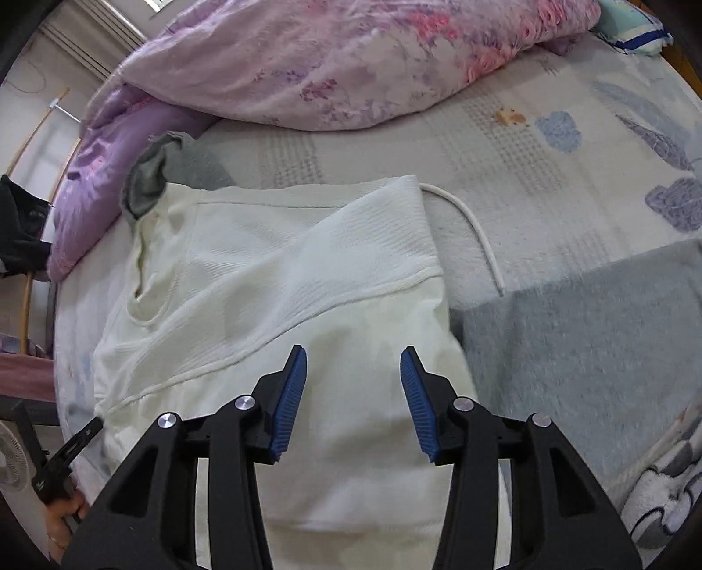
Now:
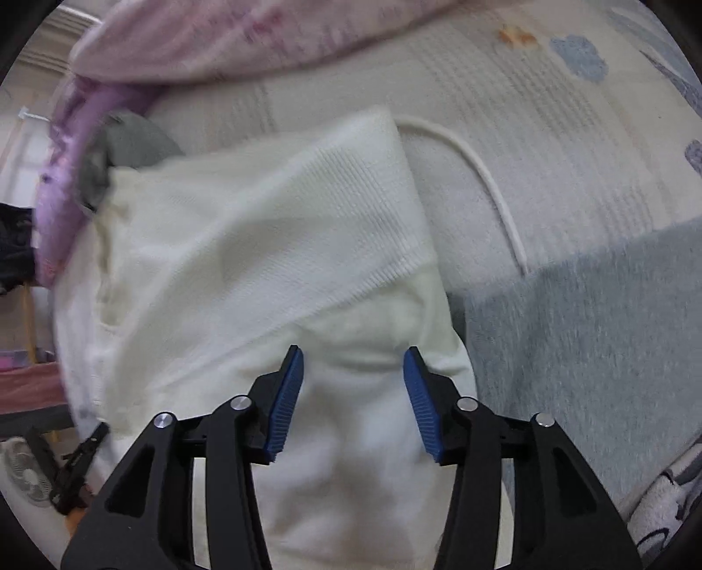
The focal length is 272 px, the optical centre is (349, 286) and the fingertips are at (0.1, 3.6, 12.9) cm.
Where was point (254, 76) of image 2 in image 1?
[305, 131]
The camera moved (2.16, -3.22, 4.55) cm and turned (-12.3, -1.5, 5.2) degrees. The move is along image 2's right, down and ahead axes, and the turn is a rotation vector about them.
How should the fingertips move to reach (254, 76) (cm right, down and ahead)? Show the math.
In image 1: (305, 131)
Lens distortion: too large to triangulate
Estimated depth ≈ 16.4 cm
Right of the camera ≈ -7.9 cm
Down from the camera ≈ -17.4 cm
Offset = (right, down, depth) - fingertips = (-7.9, -17.4, 16.4) - (0.1, 3.6, 12.9) = (-8.0, -21.0, 3.5) cm
Between the fingers? no
